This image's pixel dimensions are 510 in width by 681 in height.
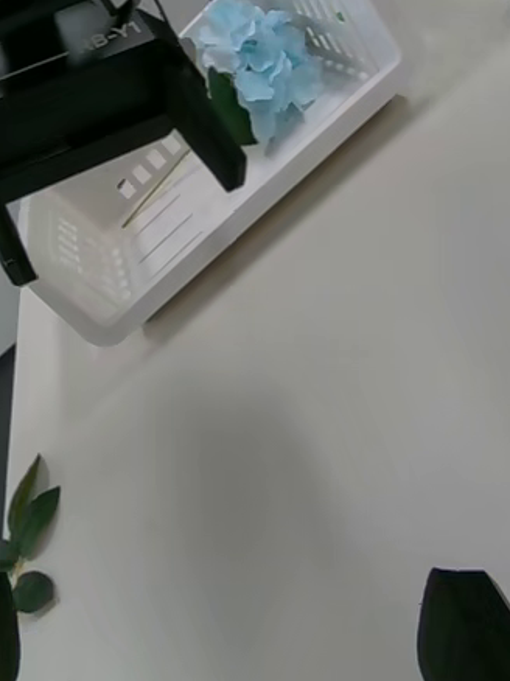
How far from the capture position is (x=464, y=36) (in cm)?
50.4

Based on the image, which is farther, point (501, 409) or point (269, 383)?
point (269, 383)

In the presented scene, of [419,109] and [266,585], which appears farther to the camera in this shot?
[419,109]

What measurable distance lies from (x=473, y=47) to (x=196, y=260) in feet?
0.93

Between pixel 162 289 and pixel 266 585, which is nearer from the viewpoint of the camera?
pixel 266 585

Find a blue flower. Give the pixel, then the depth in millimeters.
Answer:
(263,56), 549 millimeters

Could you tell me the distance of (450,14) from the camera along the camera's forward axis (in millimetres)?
538

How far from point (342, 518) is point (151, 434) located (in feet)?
0.61

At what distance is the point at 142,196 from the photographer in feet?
2.33

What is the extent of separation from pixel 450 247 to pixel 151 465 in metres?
0.25

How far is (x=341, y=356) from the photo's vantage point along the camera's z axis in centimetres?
38.3

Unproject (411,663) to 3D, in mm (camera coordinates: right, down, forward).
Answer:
(62, 130, 263)

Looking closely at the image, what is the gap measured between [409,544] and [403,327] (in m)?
0.13

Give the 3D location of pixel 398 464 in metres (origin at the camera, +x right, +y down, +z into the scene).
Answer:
(0.071, 0.061, 0.318)

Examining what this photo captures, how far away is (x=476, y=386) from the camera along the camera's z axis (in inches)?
12.42

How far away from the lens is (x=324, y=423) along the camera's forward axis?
362 millimetres

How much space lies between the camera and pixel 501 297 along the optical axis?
0.34 metres

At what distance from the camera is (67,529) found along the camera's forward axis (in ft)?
1.50
